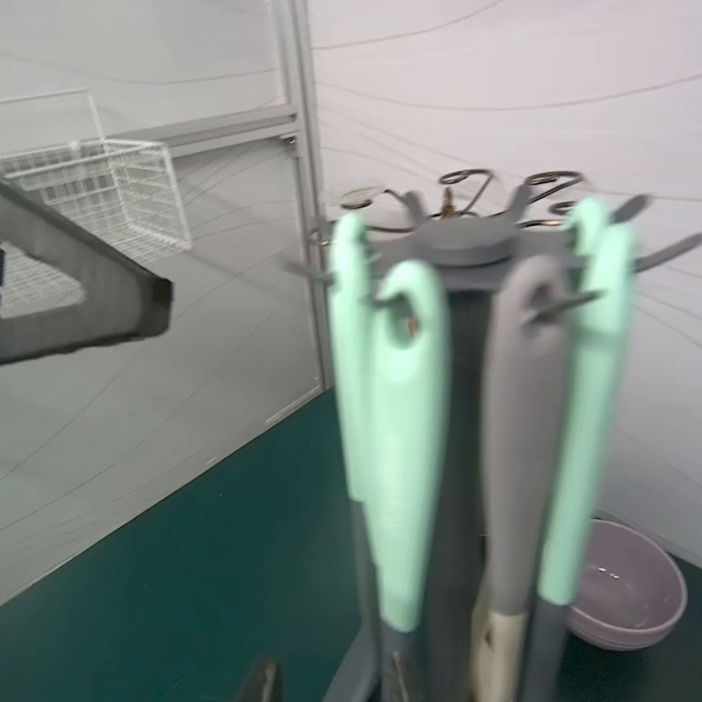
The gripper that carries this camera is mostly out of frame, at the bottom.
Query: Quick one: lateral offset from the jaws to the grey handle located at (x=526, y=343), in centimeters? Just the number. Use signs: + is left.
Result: -4.1
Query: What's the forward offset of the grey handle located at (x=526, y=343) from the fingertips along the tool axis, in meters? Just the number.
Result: 0.034
